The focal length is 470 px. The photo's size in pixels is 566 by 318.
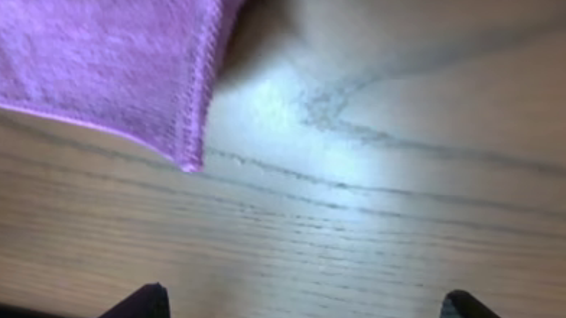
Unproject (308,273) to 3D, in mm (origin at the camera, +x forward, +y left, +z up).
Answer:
(222, -12, -54)

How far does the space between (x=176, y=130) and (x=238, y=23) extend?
0.172 feet

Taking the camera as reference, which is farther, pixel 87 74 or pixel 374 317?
pixel 374 317

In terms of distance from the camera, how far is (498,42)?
0.487 ft

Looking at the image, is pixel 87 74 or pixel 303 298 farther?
pixel 303 298

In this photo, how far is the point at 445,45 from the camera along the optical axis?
0.15 meters

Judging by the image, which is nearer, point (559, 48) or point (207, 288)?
point (559, 48)

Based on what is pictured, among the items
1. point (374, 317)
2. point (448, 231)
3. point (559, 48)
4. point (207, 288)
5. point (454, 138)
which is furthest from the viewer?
point (207, 288)

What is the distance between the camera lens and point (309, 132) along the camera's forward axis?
7.25 inches

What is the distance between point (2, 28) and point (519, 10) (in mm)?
197

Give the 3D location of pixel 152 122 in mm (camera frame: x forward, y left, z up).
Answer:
(198, 54, 15)

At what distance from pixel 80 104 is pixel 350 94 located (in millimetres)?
115

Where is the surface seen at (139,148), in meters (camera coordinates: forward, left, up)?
(0.212, 0.064, 0.005)

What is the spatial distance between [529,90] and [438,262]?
83mm

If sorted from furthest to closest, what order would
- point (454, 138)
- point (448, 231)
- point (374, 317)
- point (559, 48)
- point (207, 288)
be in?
1. point (207, 288)
2. point (374, 317)
3. point (448, 231)
4. point (454, 138)
5. point (559, 48)

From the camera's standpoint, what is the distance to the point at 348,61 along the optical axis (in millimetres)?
166

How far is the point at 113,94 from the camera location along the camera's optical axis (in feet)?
0.65

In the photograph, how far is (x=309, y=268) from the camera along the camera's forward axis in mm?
220

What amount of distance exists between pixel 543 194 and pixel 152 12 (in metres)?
0.16

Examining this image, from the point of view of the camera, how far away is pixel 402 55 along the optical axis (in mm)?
159

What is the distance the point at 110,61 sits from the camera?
0.629ft

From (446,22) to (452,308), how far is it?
98 mm

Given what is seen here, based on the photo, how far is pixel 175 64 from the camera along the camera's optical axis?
0.605ft
